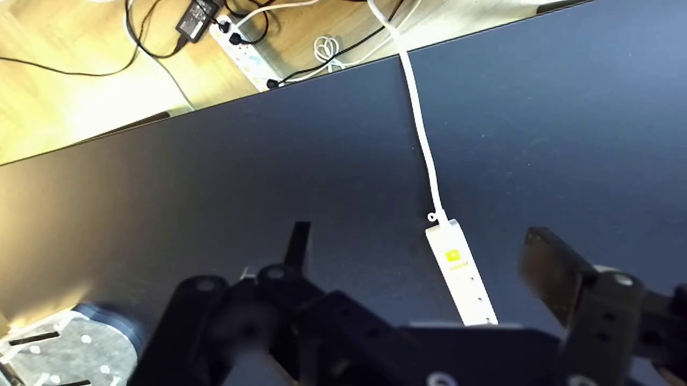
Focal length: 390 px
Measure pixel (571, 162) to the switch near (453, 255), straight line.
[A] 21.4 centimetres
[B] 31.3 centimetres
[C] 14.7 centimetres
A

Can you tell me which is farther away, pixel (21, 271) or pixel (571, 162)?
[A] pixel (571, 162)
[B] pixel (21, 271)
B

How far is it from the strip near (466, 289) over to pixel (446, 237)?
[A] 20.2 centimetres
[B] 4.9 centimetres
[C] 40.7 centimetres
[D] 10.0 centimetres
D

What depth does the camera see the strip near (466, 289) at?
[A] 210.5 centimetres
[B] 391.1 centimetres
[C] 61.0 centimetres
[D] 113.3 centimetres
C

Which one is farther, camera-wise: pixel (78, 87) or pixel (535, 212)?
[A] pixel (78, 87)
[B] pixel (535, 212)
A

distance camera pixel (362, 200)
[A] 20.6 centimetres
[B] 59.4 centimetres
[C] 100.9 centimetres
[D] 35.0 centimetres
B

What's the distance between pixel (535, 212) and pixel (362, 200)?
[A] 46.4 centimetres
[B] 26.3 centimetres
B

Camera-to-switch near (453, 255) range?
[A] 176.5 centimetres
[B] 121.9 centimetres
[C] 58.1 centimetres
[D] 84.1 centimetres
C

